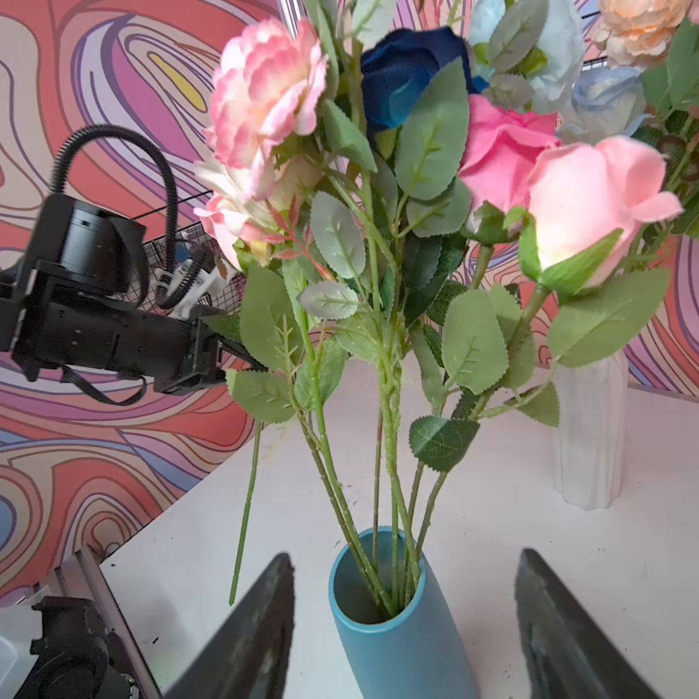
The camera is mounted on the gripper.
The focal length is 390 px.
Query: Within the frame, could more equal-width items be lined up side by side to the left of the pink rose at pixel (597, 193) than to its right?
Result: Yes
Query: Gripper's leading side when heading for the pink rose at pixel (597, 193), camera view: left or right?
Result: Right
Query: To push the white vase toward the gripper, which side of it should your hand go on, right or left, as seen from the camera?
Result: Right
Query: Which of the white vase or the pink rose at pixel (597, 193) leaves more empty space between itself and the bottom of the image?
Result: The pink rose
